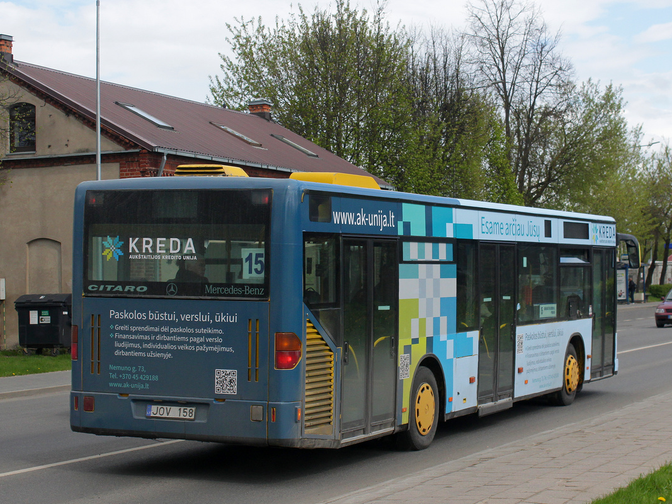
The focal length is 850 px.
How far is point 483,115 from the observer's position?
148 feet

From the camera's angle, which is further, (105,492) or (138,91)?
(138,91)

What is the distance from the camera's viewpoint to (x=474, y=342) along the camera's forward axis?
10.2 metres

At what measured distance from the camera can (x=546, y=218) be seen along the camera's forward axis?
1203cm

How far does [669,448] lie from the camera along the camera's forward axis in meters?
8.07

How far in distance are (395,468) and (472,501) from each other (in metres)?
2.25

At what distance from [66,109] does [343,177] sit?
1649 cm

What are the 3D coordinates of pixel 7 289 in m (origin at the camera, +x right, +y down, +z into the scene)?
(-9.18, 1.05, 23.95)

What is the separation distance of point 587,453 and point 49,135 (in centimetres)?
1929

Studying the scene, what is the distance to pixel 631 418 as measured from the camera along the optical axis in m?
10.2

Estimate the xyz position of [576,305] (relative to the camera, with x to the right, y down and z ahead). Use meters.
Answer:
(3.64, 0.80, 12.90)

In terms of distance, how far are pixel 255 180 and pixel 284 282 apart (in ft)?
3.16

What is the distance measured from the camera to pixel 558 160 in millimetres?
51030

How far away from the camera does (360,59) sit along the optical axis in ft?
131

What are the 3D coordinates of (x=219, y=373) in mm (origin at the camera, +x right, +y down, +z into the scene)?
(-1014, 1055, 7439)

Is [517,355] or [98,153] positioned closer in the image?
[517,355]

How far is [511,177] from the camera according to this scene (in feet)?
149

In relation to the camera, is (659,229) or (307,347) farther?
(659,229)

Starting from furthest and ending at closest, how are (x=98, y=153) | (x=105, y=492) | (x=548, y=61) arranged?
(x=548, y=61)
(x=98, y=153)
(x=105, y=492)

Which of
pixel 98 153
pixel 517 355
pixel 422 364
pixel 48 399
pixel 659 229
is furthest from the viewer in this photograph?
pixel 659 229

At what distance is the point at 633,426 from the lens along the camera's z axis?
9.55 meters

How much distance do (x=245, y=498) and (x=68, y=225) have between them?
57.0 ft

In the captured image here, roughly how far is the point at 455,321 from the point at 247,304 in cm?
324
